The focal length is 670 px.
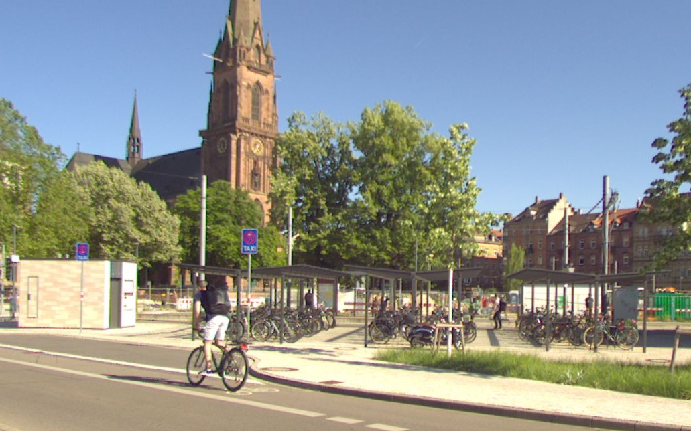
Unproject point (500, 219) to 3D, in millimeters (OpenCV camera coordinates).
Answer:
(4000, 90, 16876)

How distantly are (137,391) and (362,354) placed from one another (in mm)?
9823

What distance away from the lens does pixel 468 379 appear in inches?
491

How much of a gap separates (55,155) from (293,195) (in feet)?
88.7

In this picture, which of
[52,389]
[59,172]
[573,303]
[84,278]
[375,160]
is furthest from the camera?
[59,172]

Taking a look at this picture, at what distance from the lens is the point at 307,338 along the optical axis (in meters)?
24.6

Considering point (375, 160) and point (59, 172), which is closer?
point (375, 160)

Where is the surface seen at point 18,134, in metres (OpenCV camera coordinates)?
(-34.76, -8.25, 75.62)

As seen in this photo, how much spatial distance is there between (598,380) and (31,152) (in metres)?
73.8

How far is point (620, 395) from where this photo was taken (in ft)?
32.8

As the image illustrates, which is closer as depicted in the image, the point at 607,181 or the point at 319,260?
the point at 607,181

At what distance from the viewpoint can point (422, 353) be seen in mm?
17543

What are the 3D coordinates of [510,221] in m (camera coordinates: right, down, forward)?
(4.25, 0.14, 16.95)

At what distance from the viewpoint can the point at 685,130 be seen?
461 inches

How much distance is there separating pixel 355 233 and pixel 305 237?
4.85 m

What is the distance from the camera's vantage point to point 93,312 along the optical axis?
28007 mm

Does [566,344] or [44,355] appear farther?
[566,344]

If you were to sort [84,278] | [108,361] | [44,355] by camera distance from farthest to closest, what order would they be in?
[84,278]
[44,355]
[108,361]

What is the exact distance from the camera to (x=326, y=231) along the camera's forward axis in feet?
211

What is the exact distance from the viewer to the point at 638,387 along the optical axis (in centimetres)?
1057

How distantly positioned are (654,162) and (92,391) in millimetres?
10394

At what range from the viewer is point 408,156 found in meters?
68.1

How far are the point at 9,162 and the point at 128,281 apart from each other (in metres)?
47.2
